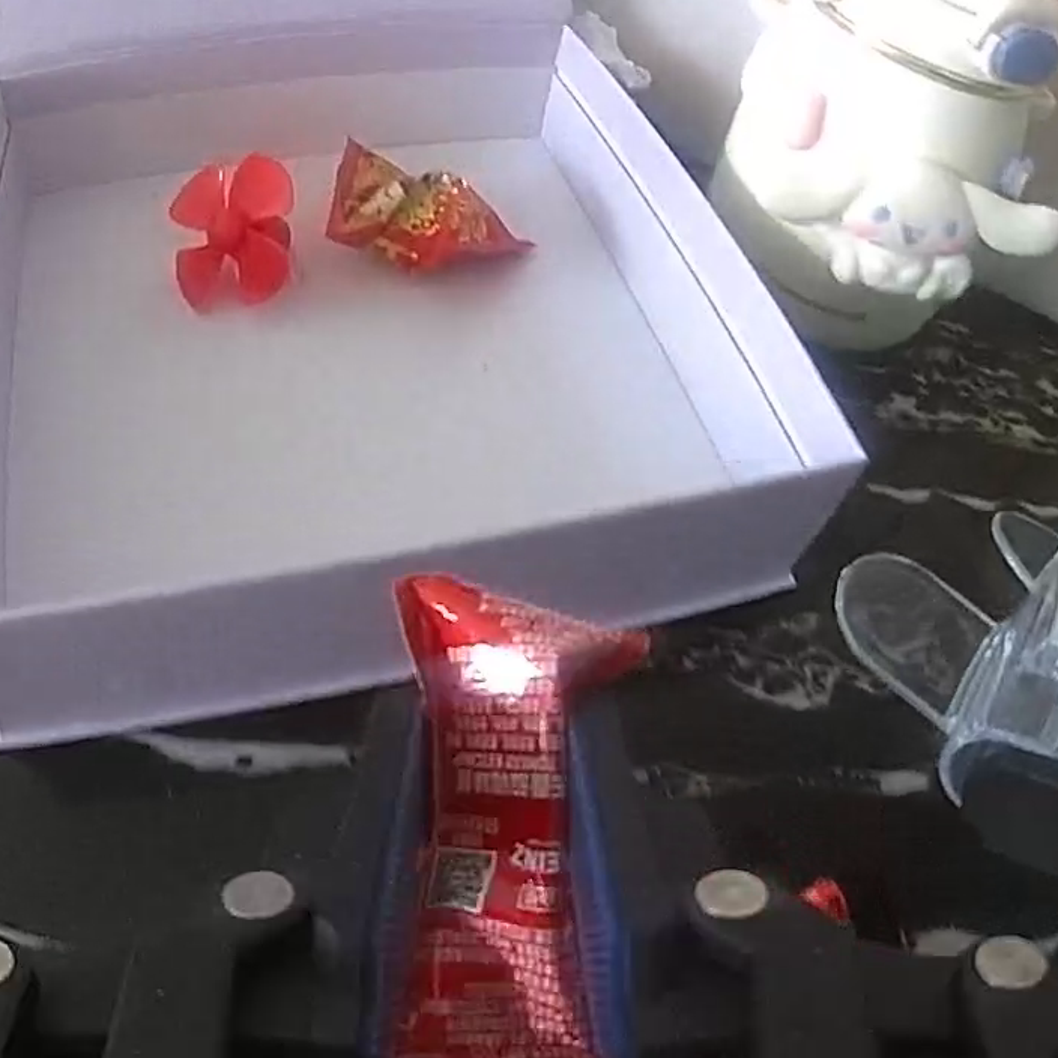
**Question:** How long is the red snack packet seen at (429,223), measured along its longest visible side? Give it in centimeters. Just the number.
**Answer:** 6.8

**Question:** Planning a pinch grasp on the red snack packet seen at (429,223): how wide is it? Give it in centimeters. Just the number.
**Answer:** 3.5

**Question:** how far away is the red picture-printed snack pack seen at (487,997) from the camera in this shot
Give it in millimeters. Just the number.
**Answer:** 105

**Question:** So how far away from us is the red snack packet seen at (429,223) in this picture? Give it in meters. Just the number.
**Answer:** 0.298

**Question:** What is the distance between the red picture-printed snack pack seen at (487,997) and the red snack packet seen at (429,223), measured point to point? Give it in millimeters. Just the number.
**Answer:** 245

